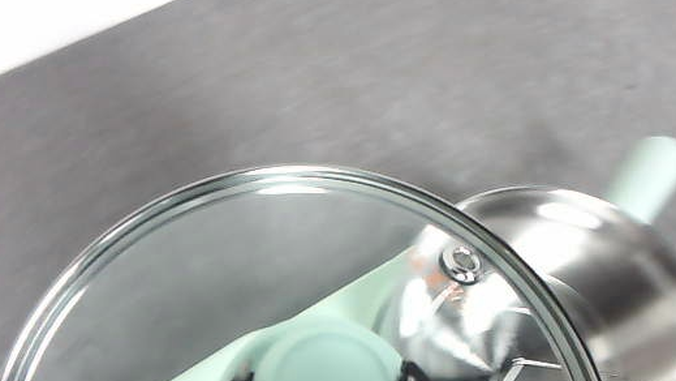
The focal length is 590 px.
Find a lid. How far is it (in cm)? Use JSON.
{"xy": [189, 308], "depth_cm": 18.0}
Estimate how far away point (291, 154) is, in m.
0.468
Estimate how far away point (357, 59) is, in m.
0.509
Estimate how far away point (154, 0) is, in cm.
51.3
